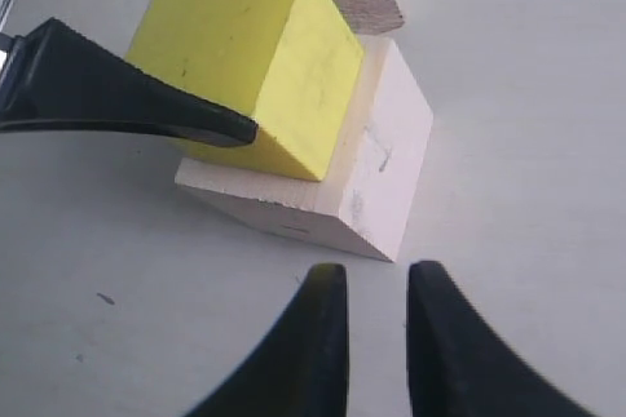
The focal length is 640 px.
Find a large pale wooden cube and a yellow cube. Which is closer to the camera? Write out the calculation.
Large pale wooden cube: at (352, 212), depth ≈ 25.7 cm
Yellow cube: at (248, 35), depth ≈ 21.3 cm
Depths: 21.3 < 25.7
Answer: yellow cube
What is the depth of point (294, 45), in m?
0.22
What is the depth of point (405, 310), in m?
0.30
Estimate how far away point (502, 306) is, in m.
0.29
